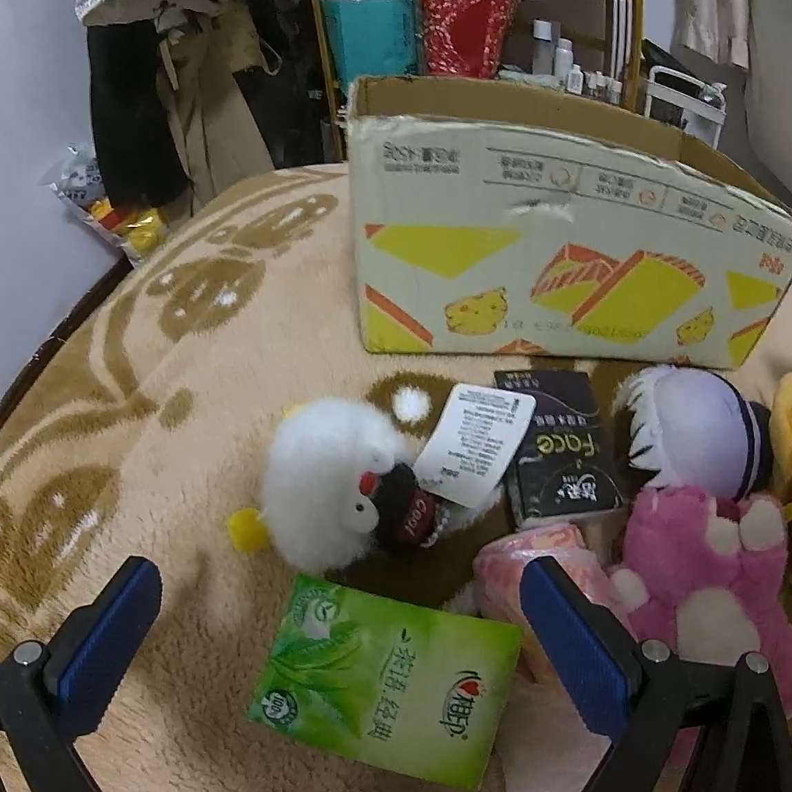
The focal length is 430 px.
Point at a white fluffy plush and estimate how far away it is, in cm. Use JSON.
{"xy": [318, 518], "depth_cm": 13.1}
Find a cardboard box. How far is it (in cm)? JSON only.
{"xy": [521, 219], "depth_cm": 13.6}
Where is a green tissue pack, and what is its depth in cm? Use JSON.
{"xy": [395, 686], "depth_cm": 10.3}
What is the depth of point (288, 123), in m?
0.867
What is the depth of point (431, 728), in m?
0.094
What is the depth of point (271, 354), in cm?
21.7
